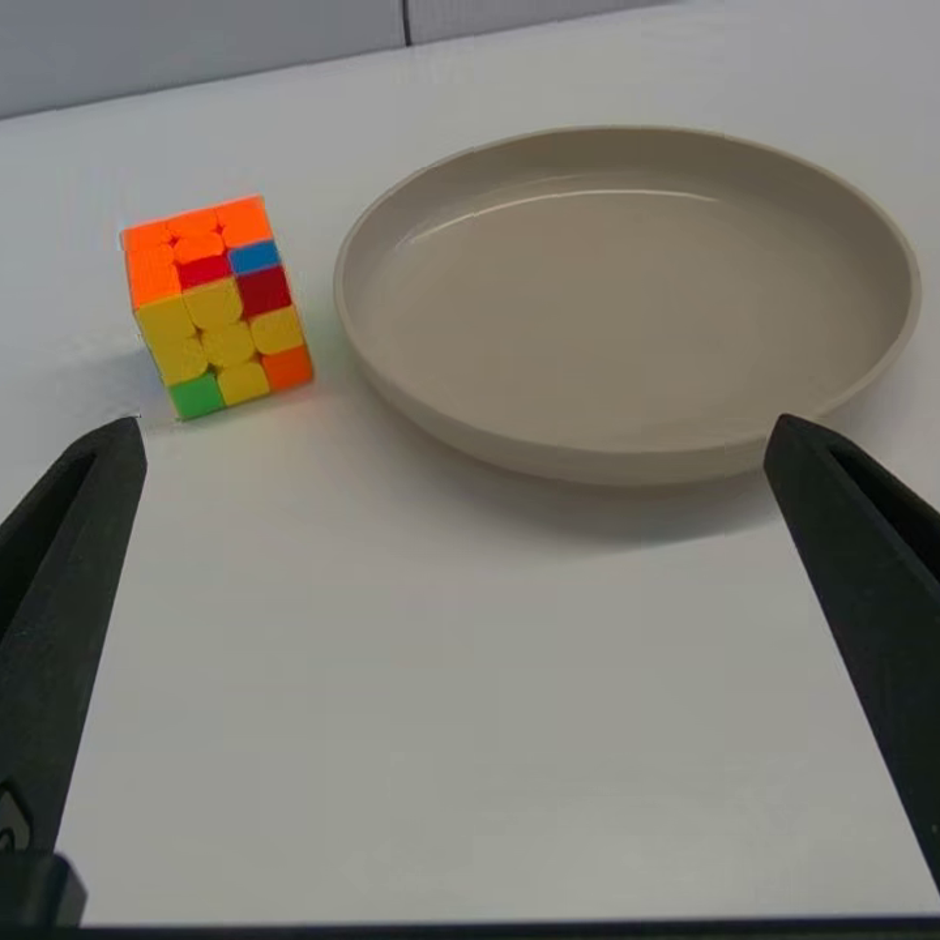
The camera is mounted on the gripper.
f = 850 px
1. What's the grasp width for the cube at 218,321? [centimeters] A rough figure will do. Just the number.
5
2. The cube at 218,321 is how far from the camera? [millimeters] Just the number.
304
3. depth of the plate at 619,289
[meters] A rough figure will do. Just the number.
0.35
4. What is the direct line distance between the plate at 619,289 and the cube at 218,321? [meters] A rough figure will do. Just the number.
0.16
